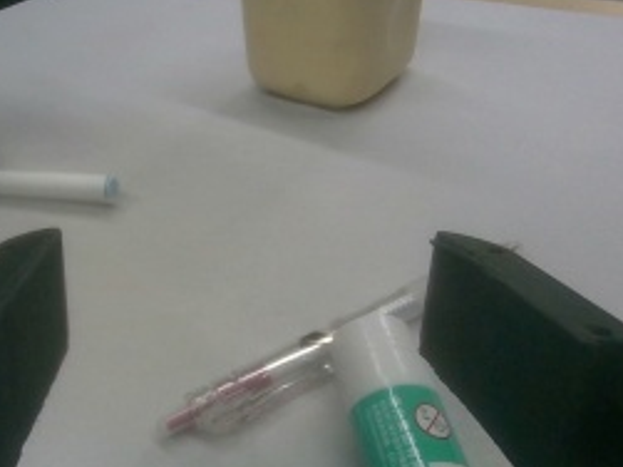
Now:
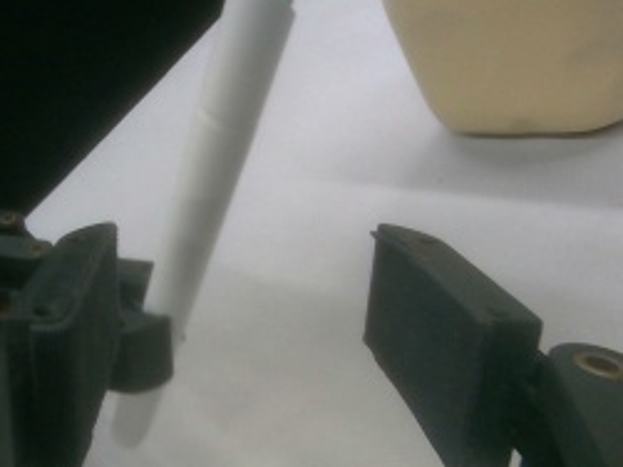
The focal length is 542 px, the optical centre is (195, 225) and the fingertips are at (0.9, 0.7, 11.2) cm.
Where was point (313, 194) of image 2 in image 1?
[149, 103]
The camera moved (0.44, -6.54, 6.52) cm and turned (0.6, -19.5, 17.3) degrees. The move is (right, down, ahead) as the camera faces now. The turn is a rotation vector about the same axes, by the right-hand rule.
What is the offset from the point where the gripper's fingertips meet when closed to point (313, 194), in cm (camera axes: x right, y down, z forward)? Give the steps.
Same point in image 1: (149, 103)
Lens distortion: small
With the camera's turn undone = (149, 103) rotated by (-0.6, 19.5, -17.3) degrees = (299, 98)
Parallax in y = 98 - 194 = -96 px
Pixels from centre = 98 - 225 = -127 px
Depth = (focal length * move down - pixels from centre * move ahead) / parallax = (542 * (-6.54) - (-127) * 6.52) / (-96) = (-3544.68 - (-828.04)) / (-96) = -2716.64 / (-96) = 28.3 cm
Right of the camera = (x - centre x) * depth / focal length = (313 - 195) * 28.3 / 542 = 6.2 cm
Down from the camera = (y - centre y) * depth / focal length = (194 - 225) * 28.3 / 542 = -1.6 cm
From the fingertips = (right, down, depth) - fingertips = (6.2, -1.6, 28.3) - (0.9, 0.7, 11.2) = (5.3, -2.3, 17.1) cm
Between the fingers? no
